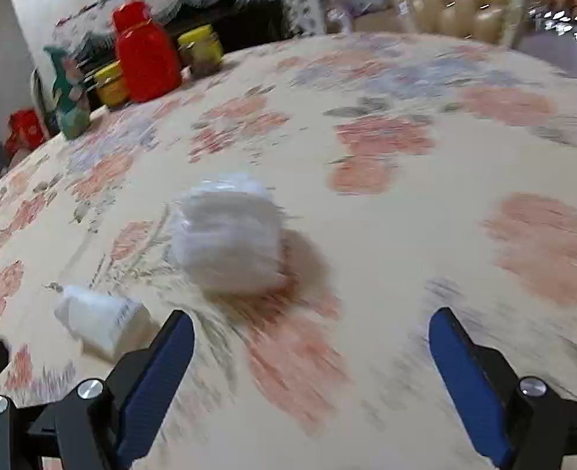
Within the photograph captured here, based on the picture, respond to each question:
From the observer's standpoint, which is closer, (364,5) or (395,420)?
(395,420)

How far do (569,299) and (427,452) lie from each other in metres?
0.118

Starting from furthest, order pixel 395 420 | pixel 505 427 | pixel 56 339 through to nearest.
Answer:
pixel 56 339, pixel 395 420, pixel 505 427

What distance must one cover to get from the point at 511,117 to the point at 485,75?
141 millimetres

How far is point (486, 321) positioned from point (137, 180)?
412 mm

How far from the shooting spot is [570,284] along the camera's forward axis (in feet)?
0.541

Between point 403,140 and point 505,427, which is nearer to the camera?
point 505,427

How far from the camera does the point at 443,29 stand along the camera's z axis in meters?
0.949

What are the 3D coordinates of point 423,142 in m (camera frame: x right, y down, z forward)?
(0.127, -0.088, 0.320)

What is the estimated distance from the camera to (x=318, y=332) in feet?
0.655

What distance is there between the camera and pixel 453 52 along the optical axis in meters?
0.514

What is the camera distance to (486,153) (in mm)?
282

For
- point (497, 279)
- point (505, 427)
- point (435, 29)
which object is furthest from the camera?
point (435, 29)

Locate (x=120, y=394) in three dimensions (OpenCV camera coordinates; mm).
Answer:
(-42, 39, 76)

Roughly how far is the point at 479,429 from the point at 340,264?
0.166 metres

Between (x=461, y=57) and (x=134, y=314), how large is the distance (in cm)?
57.6

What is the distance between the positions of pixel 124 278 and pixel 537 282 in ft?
1.008

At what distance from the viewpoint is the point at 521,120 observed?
0.309 meters

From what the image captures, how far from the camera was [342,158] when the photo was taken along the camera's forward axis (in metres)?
0.335

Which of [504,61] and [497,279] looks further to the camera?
[504,61]

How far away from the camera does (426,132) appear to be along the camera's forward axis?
33.3 cm

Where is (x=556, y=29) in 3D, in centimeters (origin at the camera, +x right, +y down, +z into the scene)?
(334.5, -258.3, 309.4)

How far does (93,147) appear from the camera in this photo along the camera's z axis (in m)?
0.610
